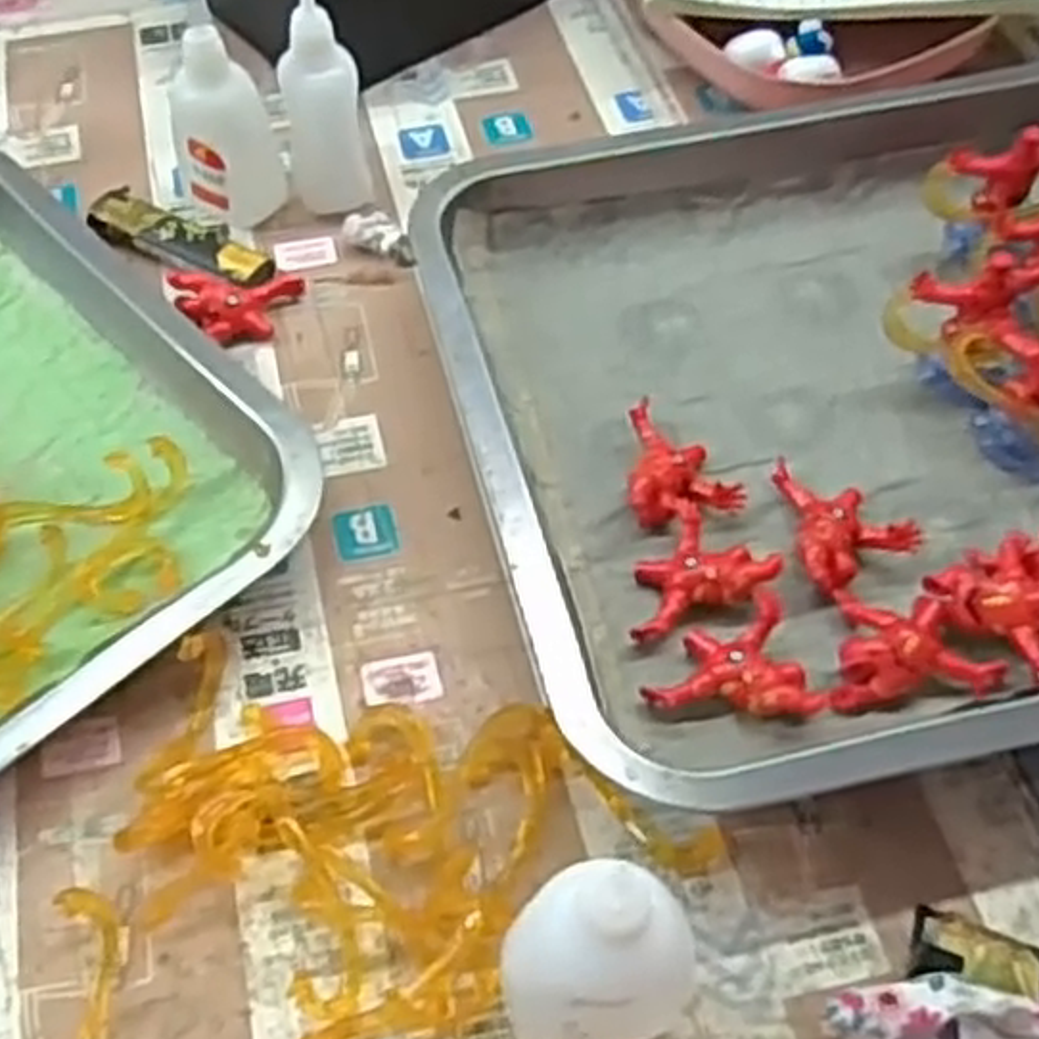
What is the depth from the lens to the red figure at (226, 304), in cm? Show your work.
Edge pixels: (165, 287), (305, 291)
True size across the view: about 5.1 cm
Apparent size = sqrt((305 - 165)^2 + (291 - 287)^2) = 140 px
Focal length: about 1280 px
Depth = focal length * true size / apparent size = 1280 * 5.1 / 140 = 46.6 cm
